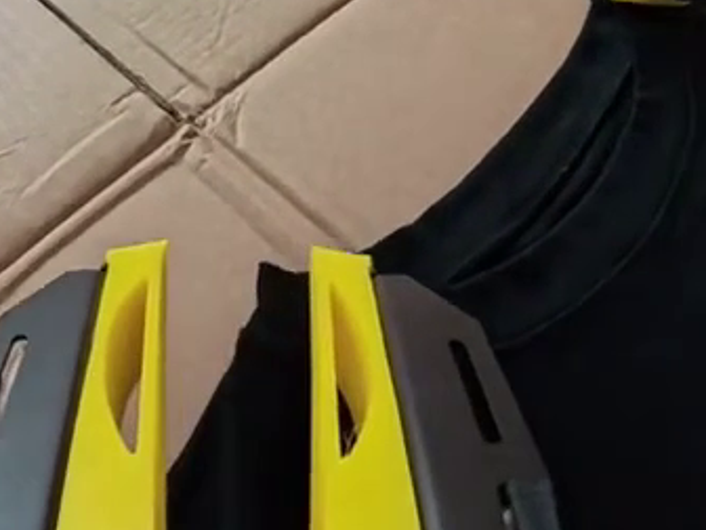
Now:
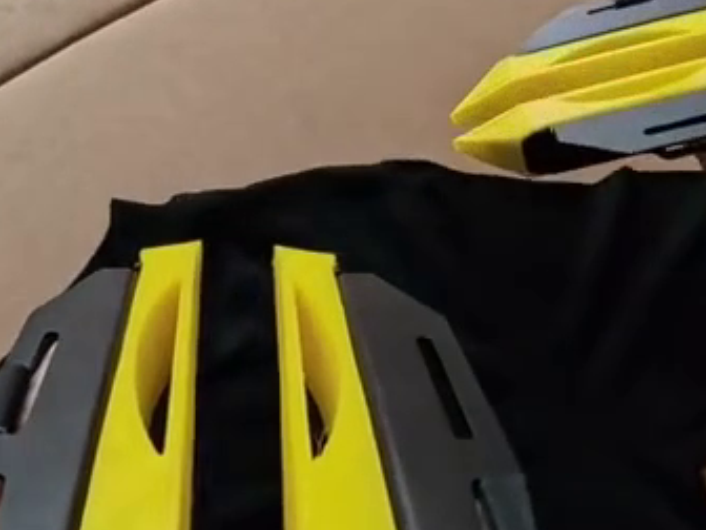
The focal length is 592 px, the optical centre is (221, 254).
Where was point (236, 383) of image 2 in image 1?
out of view
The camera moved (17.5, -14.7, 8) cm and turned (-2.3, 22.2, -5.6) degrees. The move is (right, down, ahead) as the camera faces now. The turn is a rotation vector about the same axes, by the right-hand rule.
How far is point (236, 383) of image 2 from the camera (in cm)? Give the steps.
Same point in image 1: out of view, so can't triangulate
Depth by eye ≈ 27.1 cm
